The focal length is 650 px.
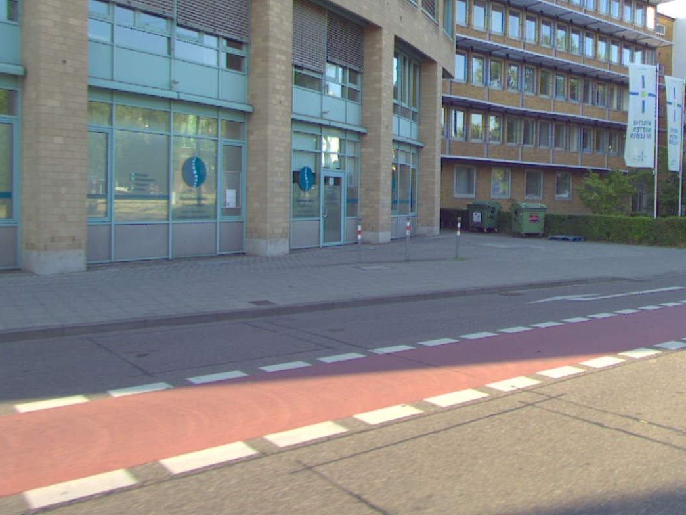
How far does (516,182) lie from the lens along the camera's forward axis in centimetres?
3849

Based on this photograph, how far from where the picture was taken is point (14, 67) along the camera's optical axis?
12.0m

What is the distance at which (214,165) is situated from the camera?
15827mm

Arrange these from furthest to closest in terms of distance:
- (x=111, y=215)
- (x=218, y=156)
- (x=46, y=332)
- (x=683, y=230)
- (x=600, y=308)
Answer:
(x=683, y=230) → (x=218, y=156) → (x=111, y=215) → (x=600, y=308) → (x=46, y=332)

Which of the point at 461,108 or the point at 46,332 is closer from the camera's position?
the point at 46,332

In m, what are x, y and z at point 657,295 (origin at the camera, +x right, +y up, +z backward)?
(5.84, -0.70, -11.75)

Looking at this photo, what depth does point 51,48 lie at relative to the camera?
39.4ft

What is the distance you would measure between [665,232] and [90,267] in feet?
65.5

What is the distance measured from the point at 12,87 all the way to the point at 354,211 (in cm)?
1122

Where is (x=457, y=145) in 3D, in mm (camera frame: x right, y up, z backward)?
(6362, 5966, -35392)

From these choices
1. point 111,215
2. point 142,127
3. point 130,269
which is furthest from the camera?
point 142,127

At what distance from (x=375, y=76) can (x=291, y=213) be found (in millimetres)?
5650

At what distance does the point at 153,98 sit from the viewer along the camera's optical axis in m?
14.4

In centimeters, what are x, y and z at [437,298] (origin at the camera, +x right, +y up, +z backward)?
(169, -70, -1152)

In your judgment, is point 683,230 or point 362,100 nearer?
point 362,100

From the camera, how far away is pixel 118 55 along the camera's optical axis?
1373cm

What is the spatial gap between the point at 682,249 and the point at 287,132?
14.5 meters

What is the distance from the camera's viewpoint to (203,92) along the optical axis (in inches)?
607

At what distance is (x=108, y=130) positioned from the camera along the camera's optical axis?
1371cm

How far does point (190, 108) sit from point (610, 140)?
129 feet

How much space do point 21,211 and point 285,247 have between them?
6265 mm

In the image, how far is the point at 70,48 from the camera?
12.3 m

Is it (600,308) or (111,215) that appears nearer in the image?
(600,308)
